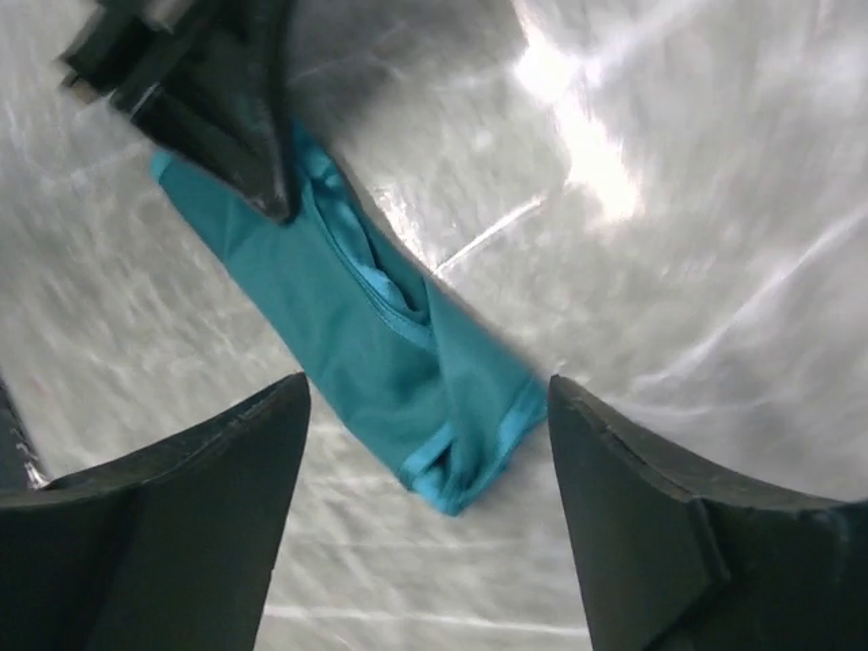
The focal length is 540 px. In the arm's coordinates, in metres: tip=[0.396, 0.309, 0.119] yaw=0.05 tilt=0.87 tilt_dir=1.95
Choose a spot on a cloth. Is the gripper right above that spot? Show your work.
Cloth: at (417, 380)
Going straight down, the gripper lands at: (511, 351)
Error right in the picture ≈ -0.046 m
Error up in the picture ≈ -0.015 m
Picture right, in the arm's axes = (cos(yaw), sin(yaw)) = (cos(0.05), sin(0.05)) = (0.999, 0.050)
Picture up, in the arm's axes = (-sin(yaw), cos(yaw)) = (-0.050, 0.999)
Move = error right × picture right + error up × picture up = -0.046 × (0.999, 0.050) + (-0.015) × (-0.050, 0.999) = (-0.045, -0.017) m
Target = tip + move = (0.396, 0.309) + (-0.045, -0.017) = (0.351, 0.292) m
Length of the move = √((-0.045)² + (-0.017)²) = 0.048 m
Lined up (within 0.02 m)? 0.048 ≥ 0.02, so no
